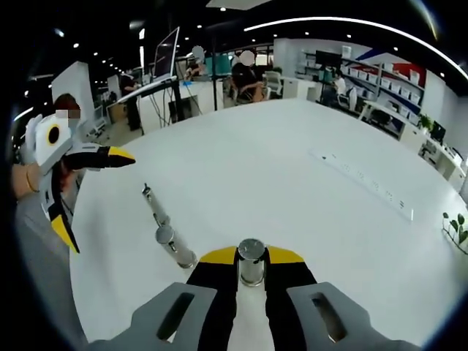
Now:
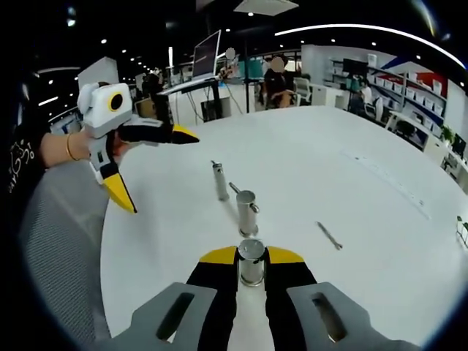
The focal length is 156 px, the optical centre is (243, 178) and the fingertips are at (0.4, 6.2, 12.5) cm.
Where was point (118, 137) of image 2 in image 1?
[65, 167]
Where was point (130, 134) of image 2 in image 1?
[73, 163]
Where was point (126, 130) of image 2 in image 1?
[69, 159]
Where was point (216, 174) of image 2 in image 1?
[146, 199]
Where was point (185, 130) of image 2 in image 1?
[121, 152]
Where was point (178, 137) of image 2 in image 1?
[115, 160]
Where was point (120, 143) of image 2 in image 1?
[67, 172]
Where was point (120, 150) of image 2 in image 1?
[68, 180]
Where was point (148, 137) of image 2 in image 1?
[90, 163]
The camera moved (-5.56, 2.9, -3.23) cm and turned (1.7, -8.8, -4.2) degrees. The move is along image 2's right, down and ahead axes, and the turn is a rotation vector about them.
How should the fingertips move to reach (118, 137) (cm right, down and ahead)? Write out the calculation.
Match in image 1: (65, 167)
Lens distortion: large, but it mostly cancels out here
With the camera's turn undone = (65, 167) rotated by (-1.7, 8.8, 4.2) degrees = (113, 162)
Disparity in y = 162 − 137 = 25 px
Pixels from centre = 162 − 178 = -16 px
Depth = (focal length × move down − pixels from centre × move ahead) / disparity = (156 × 2.9 − (-16) × (-3.23)) / 25 = (452.4 − 51.68) / 25 = 400.72 / 25 = 16.0 cm
Right of the camera ≈ -17.5 cm
Down from the camera ≈ -5.7 cm
Offset = (right, down, depth) − fingertips = (-17.5, -5.7, 16.0) − (0.4, 6.2, 12.5) = (-17.9, -11.9, 3.5) cm
Between the fingers? no
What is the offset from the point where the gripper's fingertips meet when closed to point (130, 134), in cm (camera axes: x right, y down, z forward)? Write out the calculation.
Match in image 1: (73, 163)
Lens distortion: too large to triangulate
Depth ≈ 17.9 cm
Right of the camera ≈ -16.8 cm
Down from the camera ≈ -6.5 cm
Offset = (right, down, depth) − fingertips = (-16.8, -6.5, 17.9) − (0.4, 6.2, 12.5) = (-17.2, -12.7, 5.4) cm
Between the fingers? no
